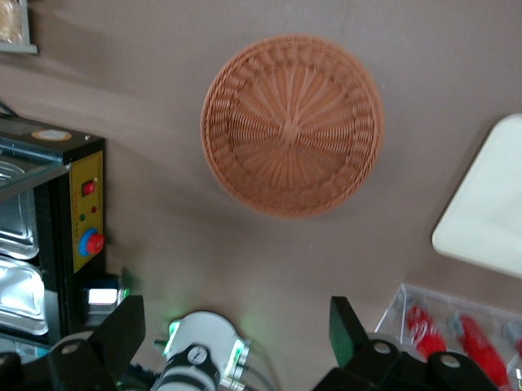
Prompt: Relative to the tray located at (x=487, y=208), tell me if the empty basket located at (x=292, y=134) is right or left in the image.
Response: Left.

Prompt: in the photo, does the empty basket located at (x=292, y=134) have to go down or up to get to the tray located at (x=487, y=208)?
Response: Down.

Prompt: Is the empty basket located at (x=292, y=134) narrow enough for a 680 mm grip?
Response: Yes.

